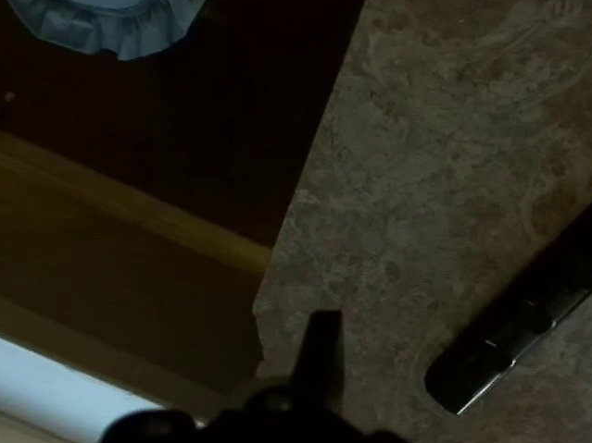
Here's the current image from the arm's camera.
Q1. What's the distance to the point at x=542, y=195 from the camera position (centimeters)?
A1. 47.2

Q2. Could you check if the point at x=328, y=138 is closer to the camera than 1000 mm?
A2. Yes.

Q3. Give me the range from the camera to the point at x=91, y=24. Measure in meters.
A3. 0.673

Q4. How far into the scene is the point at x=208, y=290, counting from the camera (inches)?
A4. 37.8

